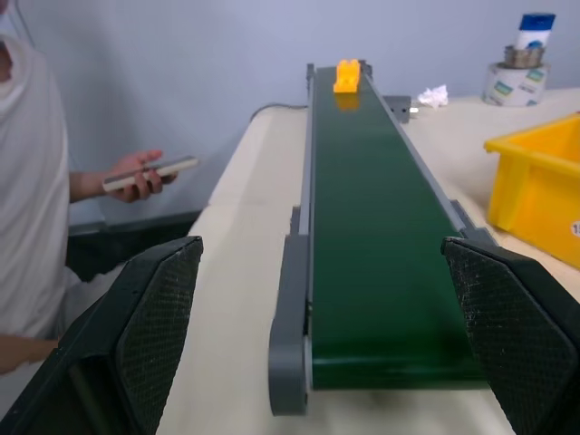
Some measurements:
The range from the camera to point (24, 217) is 0.50 m.
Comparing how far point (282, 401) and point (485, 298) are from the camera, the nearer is point (485, 298).
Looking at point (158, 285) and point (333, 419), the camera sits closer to point (158, 285).
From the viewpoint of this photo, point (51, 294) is 0.58 m away.
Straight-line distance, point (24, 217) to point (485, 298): 0.59 m.
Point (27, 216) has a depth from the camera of 0.51 m.
